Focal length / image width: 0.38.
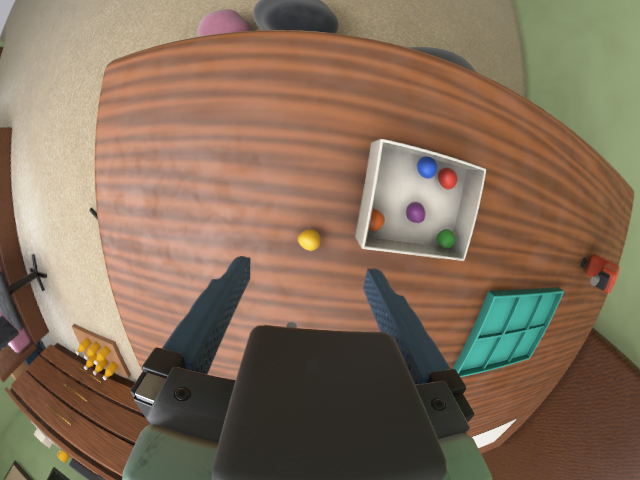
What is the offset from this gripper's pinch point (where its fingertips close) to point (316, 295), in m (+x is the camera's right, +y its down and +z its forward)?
(0.004, 0.046, 0.133)

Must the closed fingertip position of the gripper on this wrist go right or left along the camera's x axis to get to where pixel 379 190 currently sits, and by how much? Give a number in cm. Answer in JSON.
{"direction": "right", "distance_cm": 7.4}

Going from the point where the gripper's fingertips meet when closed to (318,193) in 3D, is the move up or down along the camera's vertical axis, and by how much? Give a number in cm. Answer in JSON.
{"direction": "up", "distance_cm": 7.5}

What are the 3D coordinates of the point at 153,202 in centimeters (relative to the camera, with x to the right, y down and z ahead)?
(-21.3, -4.8, 25.6)

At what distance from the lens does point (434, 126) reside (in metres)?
0.239

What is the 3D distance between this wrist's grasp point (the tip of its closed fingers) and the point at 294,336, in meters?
0.122

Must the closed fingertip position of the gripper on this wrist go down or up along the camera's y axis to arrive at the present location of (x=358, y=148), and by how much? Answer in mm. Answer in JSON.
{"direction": "up", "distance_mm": 123}

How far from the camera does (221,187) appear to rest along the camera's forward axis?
25.5 centimetres

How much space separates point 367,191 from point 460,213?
0.418 ft

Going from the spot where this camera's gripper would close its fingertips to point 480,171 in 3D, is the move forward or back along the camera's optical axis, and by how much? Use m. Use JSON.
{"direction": "forward", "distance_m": 0.058}

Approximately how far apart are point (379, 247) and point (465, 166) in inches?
5.46

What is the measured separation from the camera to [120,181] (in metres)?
0.244

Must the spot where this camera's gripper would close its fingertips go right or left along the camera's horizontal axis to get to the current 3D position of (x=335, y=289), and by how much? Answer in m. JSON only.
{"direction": "right", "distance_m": 0.028}

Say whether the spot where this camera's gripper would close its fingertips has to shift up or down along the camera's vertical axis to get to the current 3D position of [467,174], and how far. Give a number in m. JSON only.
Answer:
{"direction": "up", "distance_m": 0.104}

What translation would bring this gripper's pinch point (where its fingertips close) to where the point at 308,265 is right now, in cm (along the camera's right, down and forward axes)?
(-0.6, 0.7, 12.0)

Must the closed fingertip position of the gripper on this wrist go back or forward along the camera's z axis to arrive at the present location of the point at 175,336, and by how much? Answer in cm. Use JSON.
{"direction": "back", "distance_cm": 9.1}

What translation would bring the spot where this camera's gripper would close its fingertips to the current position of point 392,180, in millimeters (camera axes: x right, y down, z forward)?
(89, -90, 89)

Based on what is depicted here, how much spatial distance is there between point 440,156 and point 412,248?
10.5cm

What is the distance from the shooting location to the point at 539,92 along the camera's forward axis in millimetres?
757

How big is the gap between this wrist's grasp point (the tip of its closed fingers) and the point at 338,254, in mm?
121
